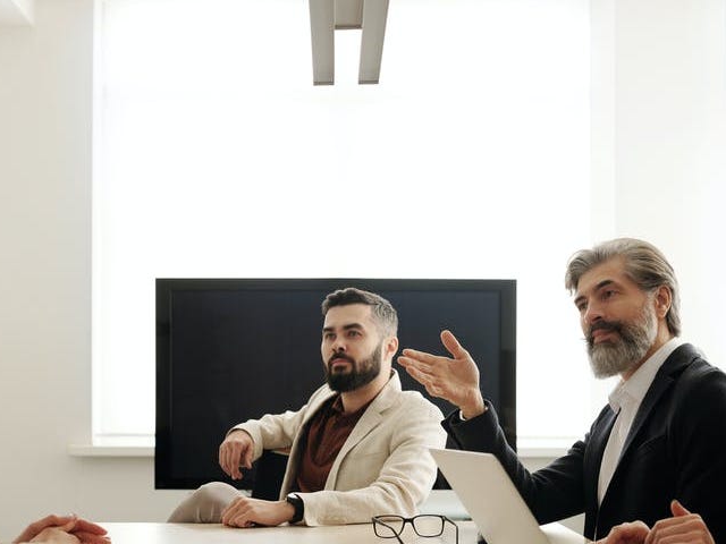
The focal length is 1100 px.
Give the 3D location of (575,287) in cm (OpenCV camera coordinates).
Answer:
(59, 4, 303)

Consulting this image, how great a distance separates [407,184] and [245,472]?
190cm

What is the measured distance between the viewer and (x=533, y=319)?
16.6 ft

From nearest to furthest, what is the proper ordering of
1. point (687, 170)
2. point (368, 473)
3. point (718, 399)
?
point (718, 399) < point (368, 473) < point (687, 170)

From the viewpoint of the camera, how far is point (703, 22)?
4.66 m

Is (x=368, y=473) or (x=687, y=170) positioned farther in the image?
(x=687, y=170)

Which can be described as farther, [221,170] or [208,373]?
[221,170]

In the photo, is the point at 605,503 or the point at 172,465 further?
the point at 172,465

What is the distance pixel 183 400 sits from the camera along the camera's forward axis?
3732 mm

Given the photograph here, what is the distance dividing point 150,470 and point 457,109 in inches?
84.0

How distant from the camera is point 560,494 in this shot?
3073 mm

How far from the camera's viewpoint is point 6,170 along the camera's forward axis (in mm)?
4819

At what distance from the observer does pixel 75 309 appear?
189 inches

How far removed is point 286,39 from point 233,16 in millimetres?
262

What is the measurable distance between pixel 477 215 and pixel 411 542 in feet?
8.44

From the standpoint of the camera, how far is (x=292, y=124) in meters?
5.09

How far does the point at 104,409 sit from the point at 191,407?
4.68 ft

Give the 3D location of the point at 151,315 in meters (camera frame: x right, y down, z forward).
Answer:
(-0.96, 0.20, 5.01)

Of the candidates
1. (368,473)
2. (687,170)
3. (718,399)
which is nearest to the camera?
(718,399)

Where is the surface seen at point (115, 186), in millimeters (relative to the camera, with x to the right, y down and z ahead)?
(-1125, -389, 5017)

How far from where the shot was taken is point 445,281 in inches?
145

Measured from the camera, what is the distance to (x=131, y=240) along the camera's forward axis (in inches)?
197

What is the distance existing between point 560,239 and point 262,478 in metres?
2.10
